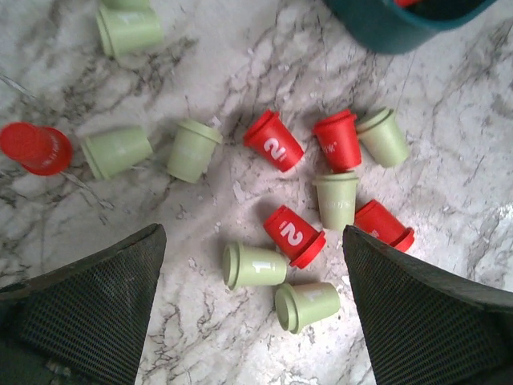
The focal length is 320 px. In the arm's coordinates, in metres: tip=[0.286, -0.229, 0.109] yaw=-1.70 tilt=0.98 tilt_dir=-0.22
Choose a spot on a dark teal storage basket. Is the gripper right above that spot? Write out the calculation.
Dark teal storage basket: at (383, 27)
Where the gripper would land: (231, 229)
Error right in the picture: about 0.111 m
Error up in the picture: about 0.152 m
Picture right, in the arm's axes = (cos(yaw), sin(yaw)) = (cos(-1.70), sin(-1.70)) = (-0.129, -0.992)
Picture up, in the arm's axes = (-sin(yaw), cos(yaw)) = (0.992, -0.129)
Move = error right * picture right + error up * picture up = 0.111 * (-0.129, -0.992) + 0.152 * (0.992, -0.129) = (0.136, -0.130) m
Target = tip + move = (0.286, -0.229) + (0.136, -0.130) = (0.422, -0.359) m
Distance to move = sqrt(0.136^2 + (-0.130)^2) = 0.188 m
Lined up (within 0.02 m)? 0.188 >= 0.02, so no
